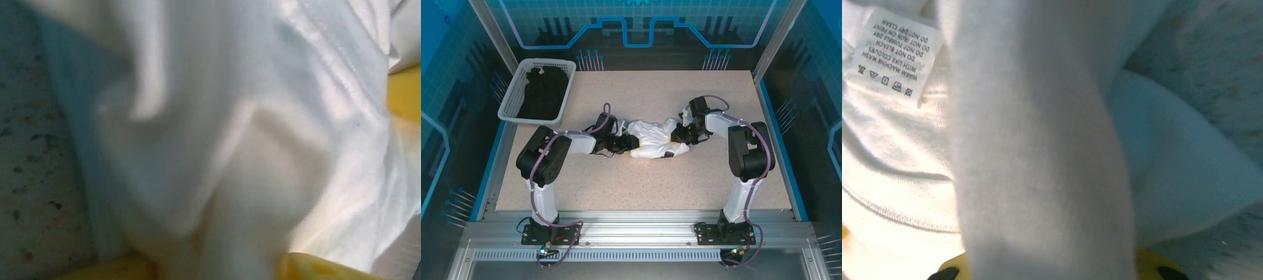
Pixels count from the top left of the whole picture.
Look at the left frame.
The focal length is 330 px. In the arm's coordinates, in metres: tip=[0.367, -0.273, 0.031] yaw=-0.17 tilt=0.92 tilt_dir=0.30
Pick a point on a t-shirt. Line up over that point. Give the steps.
T-shirt: pixel (215, 200)
Spot straight below the gripper: (219, 269)
Offset right in the picture: about -0.012 m
Offset up in the picture: about 0.024 m
Picture right, in the arm's axes = (cos(yaw), sin(yaw)) = (cos(-0.17), sin(-0.17)) = (0.986, -0.169)
Picture up, in the arm's axes = (-sin(yaw), cos(yaw)) = (0.169, 0.986)
Move = offset right * picture right + offset up * picture up = -0.012 * (0.986, -0.169) + 0.024 * (0.169, 0.986) = (-0.008, 0.026) m
Goal = tip + move = (0.367, -0.273) + (-0.008, 0.026) = (0.359, -0.247) m
Length of the move = sqrt((-0.008)^2 + 0.026^2) = 0.027 m
Lined up before the move (within 0.02 m)? 0.027 >= 0.02, so no
